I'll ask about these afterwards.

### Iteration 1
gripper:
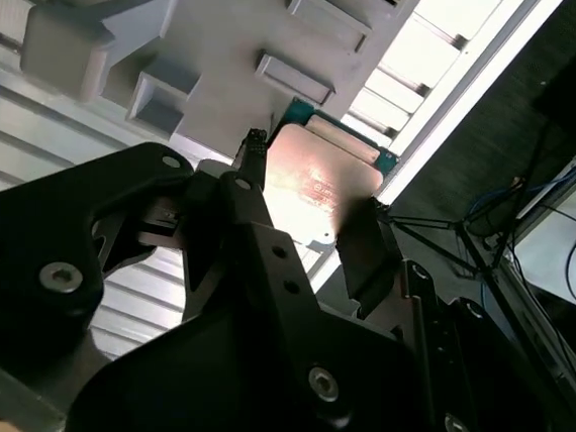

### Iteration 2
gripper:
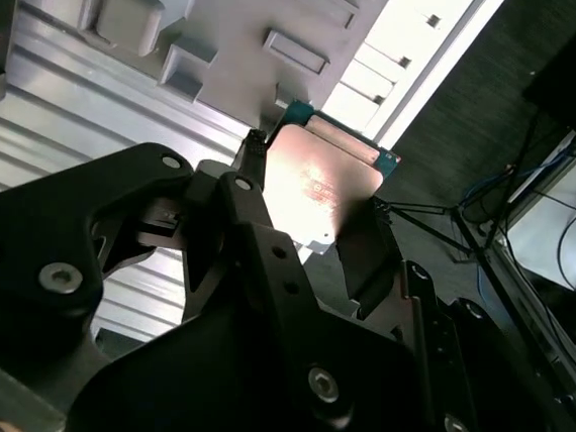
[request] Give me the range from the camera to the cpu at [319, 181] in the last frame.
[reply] 0.145 m
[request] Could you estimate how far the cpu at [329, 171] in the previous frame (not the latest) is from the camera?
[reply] 0.145 m
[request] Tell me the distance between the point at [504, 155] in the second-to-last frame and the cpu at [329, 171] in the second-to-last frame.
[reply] 1.299 m
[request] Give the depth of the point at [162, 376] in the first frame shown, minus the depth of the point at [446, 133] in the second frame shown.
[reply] -1.233 m
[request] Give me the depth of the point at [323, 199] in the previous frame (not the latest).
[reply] 0.154 m
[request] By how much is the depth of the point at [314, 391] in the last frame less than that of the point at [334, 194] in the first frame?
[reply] 0.091 m
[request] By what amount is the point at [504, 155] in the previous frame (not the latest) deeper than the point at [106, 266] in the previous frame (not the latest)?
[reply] 1.155 m
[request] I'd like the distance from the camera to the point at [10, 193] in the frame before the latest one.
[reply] 0.072 m
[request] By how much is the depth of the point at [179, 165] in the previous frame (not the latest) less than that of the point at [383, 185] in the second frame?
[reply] 1.306 m
